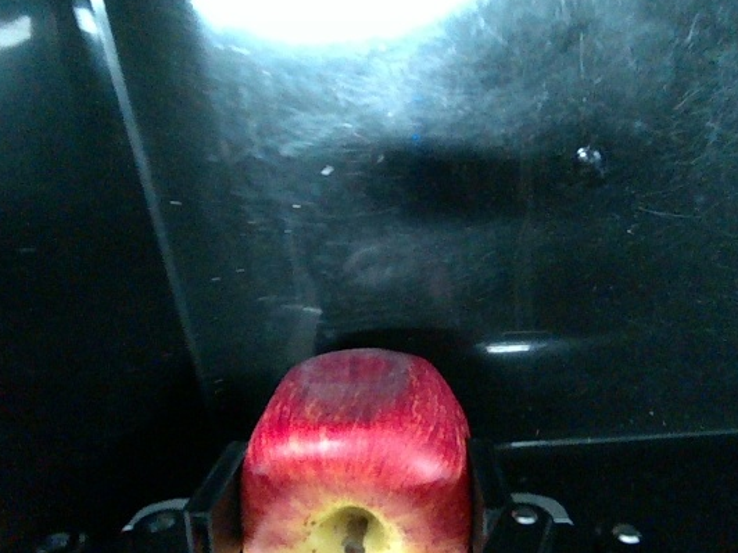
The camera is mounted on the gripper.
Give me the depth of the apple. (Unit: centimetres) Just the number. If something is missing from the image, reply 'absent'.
13.3

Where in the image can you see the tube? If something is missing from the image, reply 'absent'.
absent

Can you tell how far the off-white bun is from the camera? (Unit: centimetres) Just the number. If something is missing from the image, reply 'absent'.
absent

